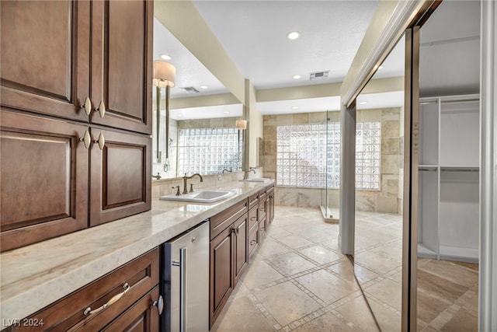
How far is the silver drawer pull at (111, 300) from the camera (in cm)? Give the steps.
Endpoints: (85, 315), (130, 286)
Physical span ≈ 17.3 cm
Apparent span = √((130 - 85)² + (315 - 286)²) = 54 px
Focal length ≈ 210 px
Depth = focal length × physical span / apparent span = 210 × 17.3 / 54 = 67.3 cm
